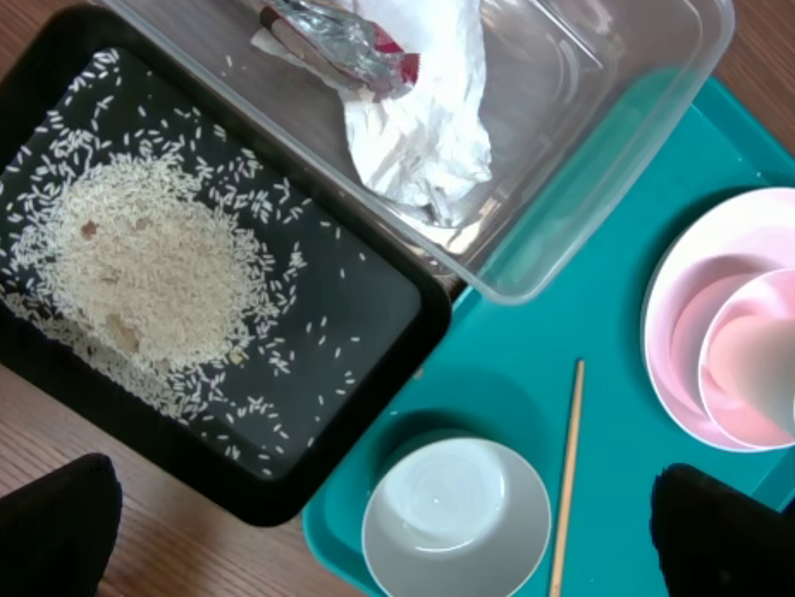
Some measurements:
Advance the TCP 100 millimeters along its approach direction: would it remain short of the small pink bowl at pixel (787, 295)?
Answer:
Yes.
Where along the depth axis is the pale pink round plate at pixel (778, 227), counting from the camera? Answer in a sentence.
Answer:
The pale pink round plate at pixel (778, 227) lies at roughly 387 millimeters from the camera.
How much does the wrist need to advance for the fingertips to be even with the shallow black rectangular tray at pixel (86, 30)? Answer in a sentence.
Answer:
The approach depth from the fingertips to the shallow black rectangular tray at pixel (86, 30) is about 277 millimeters.
For a straight-on approach to the shallow black rectangular tray at pixel (86, 30), what lateral and vertical repositioning does the gripper need first? Answer in a sentence.
Answer:
The horizontal and vertical correction to target the shallow black rectangular tray at pixel (86, 30) is 172 millimeters to the left and 66 millimeters up.
right shift needed to reach the small pink bowl at pixel (787, 295)?
Answer:
Yes.
